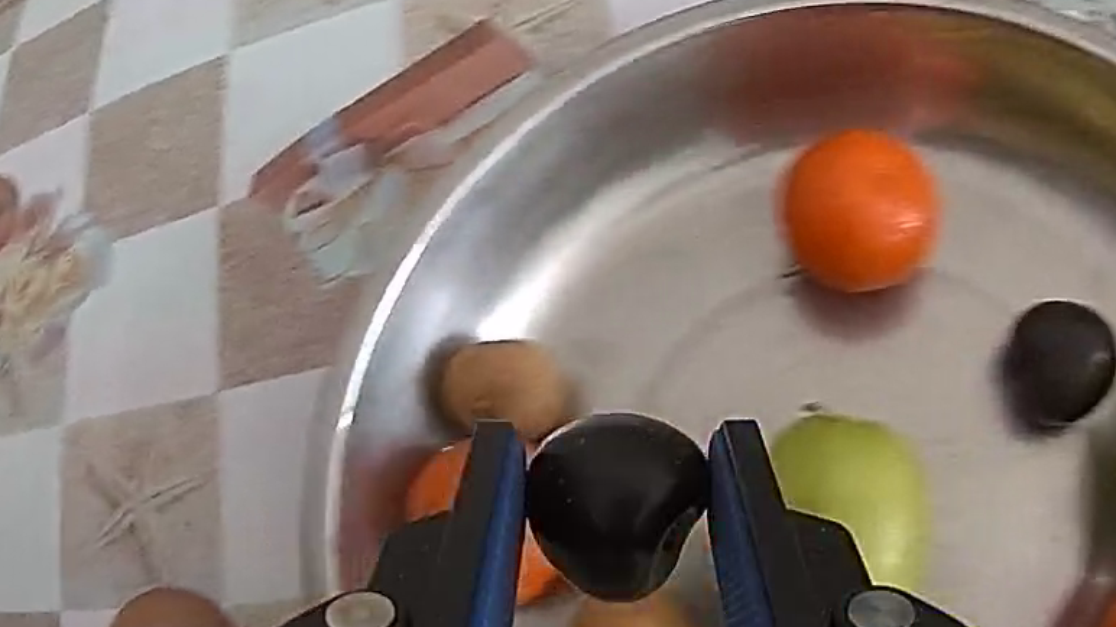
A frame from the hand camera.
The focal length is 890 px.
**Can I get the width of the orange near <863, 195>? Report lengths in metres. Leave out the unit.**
0.035

